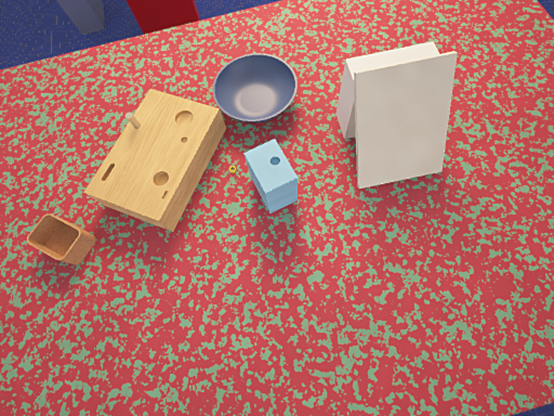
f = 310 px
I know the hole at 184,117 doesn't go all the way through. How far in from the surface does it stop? 0.007 m
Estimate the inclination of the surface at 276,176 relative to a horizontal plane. 0°
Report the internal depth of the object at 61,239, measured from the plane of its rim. 0.033 m
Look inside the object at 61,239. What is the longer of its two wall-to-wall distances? 0.064 m
